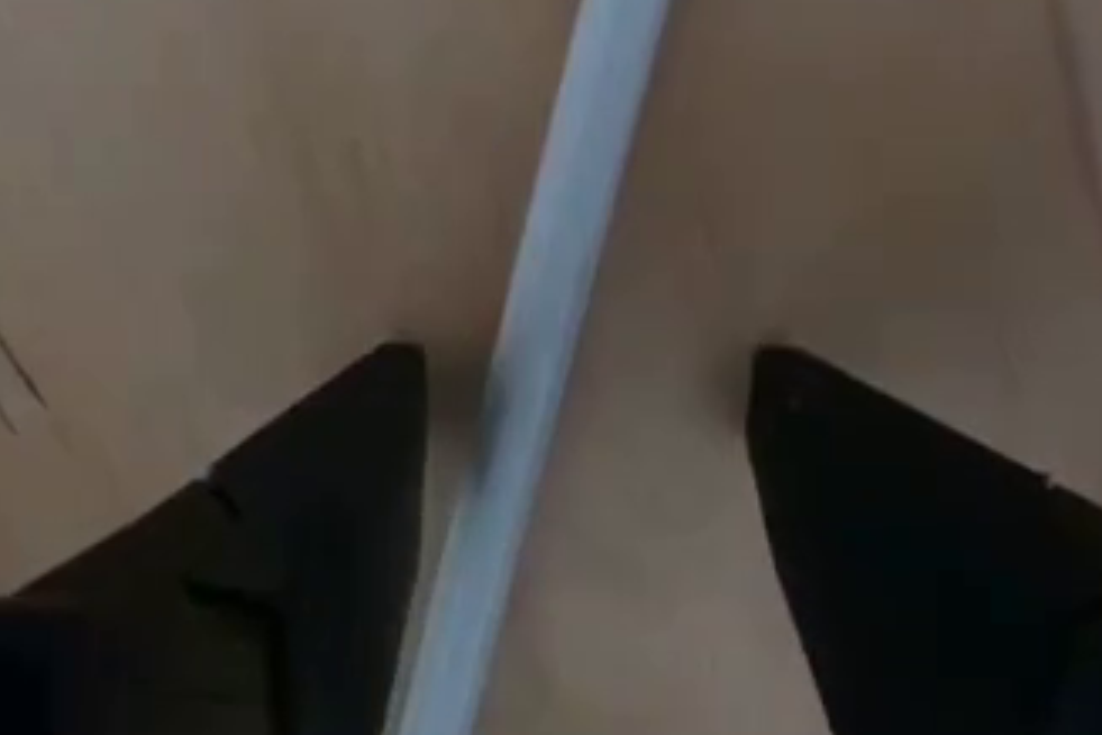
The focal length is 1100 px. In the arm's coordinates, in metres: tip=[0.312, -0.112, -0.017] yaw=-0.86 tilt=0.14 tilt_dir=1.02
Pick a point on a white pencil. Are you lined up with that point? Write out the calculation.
White pencil: pixel (574, 207)
Spot straight below the gripper: (613, 405)
Offset right in the image: about -0.004 m
Offset up in the image: about 0.022 m
Image right, in the arm's axes = (cos(yaw), sin(yaw)) = (cos(-0.86), sin(-0.86)) = (0.652, -0.758)
Image up, in the arm's axes = (-sin(yaw), cos(yaw)) = (0.758, 0.652)
Move = offset right * image right + offset up * image up = -0.004 * (0.652, -0.758) + 0.022 * (0.758, 0.652) = (0.014, 0.017) m
Goal = tip + move = (0.312, -0.112) + (0.014, 0.017) = (0.326, -0.095) m
Length of the move = sqrt(0.014^2 + 0.017^2) = 0.022 m
Lined up (within 0.02 m)? 0.022 >= 0.02, so no
